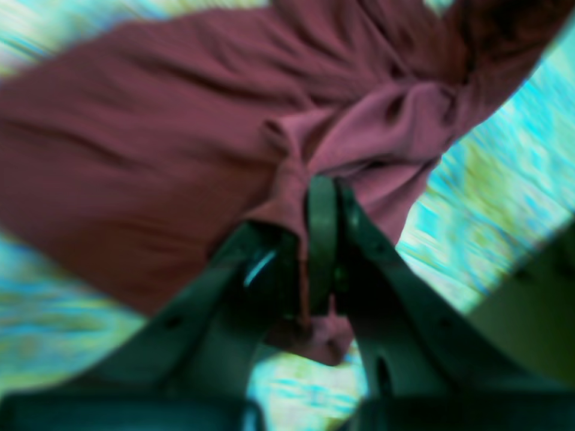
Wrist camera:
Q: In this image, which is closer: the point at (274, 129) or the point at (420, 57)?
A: The point at (274, 129).
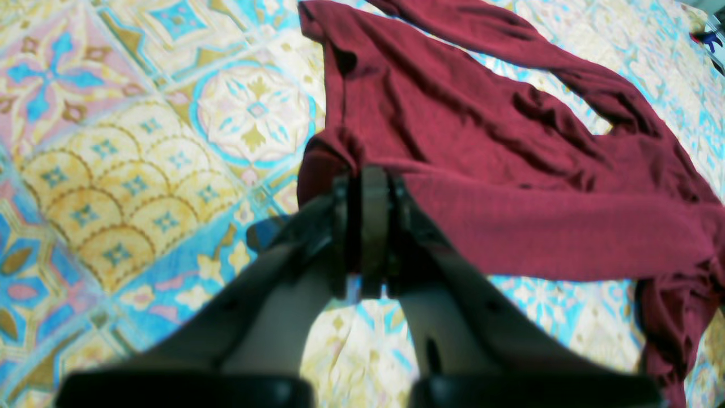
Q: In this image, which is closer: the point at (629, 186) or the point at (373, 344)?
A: The point at (373, 344).
